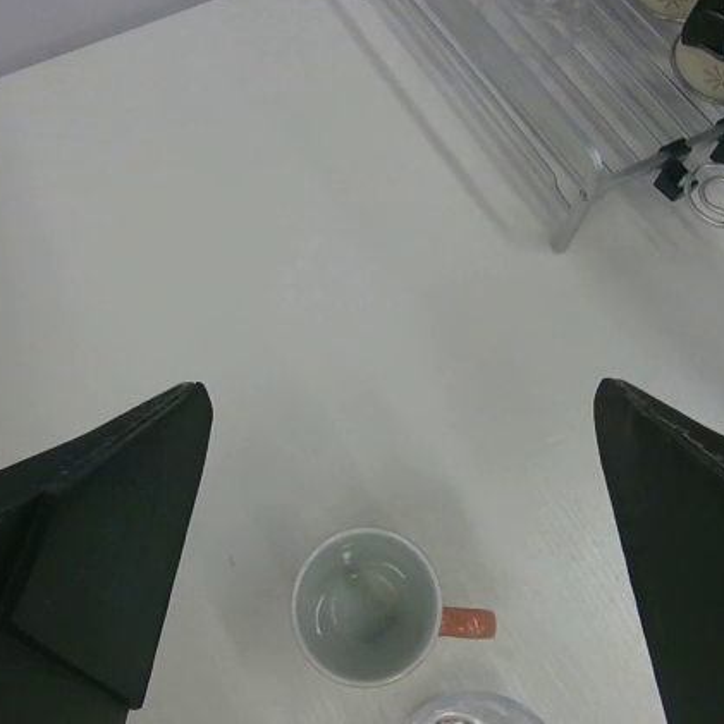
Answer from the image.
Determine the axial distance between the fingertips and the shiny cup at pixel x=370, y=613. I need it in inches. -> 1.2 in.
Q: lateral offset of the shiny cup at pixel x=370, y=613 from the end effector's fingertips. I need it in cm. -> 1.5 cm to the left, roughly.
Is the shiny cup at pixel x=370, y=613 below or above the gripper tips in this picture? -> The shiny cup at pixel x=370, y=613 appears below the gripper tips in the picture.
